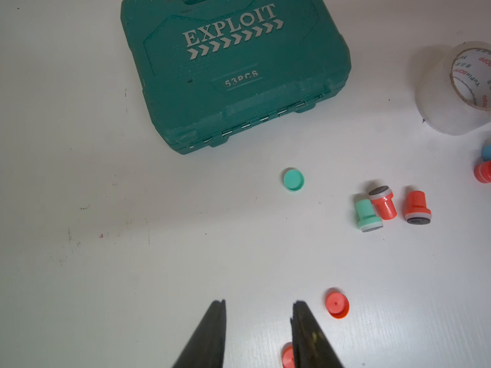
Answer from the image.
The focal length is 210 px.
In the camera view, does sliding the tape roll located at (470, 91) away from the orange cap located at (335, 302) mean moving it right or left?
Right
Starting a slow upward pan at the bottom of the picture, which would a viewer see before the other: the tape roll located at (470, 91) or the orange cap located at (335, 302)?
The orange cap
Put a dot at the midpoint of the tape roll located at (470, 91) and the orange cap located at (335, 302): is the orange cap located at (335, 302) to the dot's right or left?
Left
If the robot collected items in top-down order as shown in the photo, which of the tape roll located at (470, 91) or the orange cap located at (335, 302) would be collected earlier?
The tape roll
